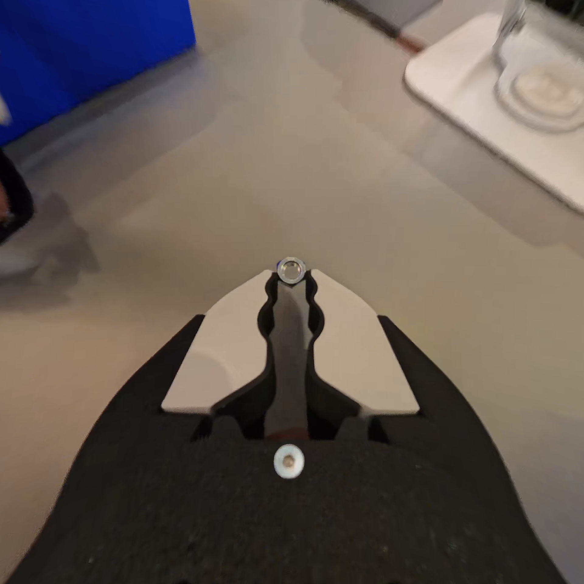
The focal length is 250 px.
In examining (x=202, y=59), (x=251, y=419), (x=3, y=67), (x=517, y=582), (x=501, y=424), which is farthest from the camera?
(x=202, y=59)

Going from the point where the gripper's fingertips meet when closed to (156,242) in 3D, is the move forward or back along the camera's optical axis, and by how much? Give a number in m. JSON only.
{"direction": "forward", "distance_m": 0.039}

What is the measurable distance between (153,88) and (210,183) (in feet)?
0.406

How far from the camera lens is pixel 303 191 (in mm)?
200

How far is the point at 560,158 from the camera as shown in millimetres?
213

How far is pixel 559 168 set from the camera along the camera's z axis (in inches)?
8.24

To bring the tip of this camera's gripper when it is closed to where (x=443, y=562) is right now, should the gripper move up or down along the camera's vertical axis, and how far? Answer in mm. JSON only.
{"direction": "down", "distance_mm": 51}

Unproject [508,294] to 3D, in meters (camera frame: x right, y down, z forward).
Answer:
(0.157, 0.002, 0.178)

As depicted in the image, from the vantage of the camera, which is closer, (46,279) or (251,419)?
(251,419)

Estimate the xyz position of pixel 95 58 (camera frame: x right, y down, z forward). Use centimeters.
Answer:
(-16.1, -19.2, 20.1)

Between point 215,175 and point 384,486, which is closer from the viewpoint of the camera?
point 384,486

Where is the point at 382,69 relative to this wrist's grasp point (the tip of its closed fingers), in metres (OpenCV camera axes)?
(0.091, -0.214, 0.103)

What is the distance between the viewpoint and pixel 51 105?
20.5cm

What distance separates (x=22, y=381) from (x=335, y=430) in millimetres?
193

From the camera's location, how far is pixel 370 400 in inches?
2.56

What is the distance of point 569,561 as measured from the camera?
0.131 m

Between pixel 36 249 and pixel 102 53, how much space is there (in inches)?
6.73

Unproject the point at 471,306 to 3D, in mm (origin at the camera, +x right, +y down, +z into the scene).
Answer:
(127, 10, 174)

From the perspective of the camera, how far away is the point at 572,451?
5.80 inches

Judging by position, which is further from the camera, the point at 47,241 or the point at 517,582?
the point at 47,241

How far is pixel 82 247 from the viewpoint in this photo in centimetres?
17.9

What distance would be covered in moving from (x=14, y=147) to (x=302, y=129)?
9.52 inches

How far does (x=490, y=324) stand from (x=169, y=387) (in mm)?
200

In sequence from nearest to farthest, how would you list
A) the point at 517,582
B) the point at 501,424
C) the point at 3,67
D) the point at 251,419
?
the point at 517,582
the point at 251,419
the point at 501,424
the point at 3,67

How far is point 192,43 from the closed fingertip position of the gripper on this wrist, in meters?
0.276

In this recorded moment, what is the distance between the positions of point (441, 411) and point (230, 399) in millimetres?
54

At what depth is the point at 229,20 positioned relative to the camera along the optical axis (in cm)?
26.2
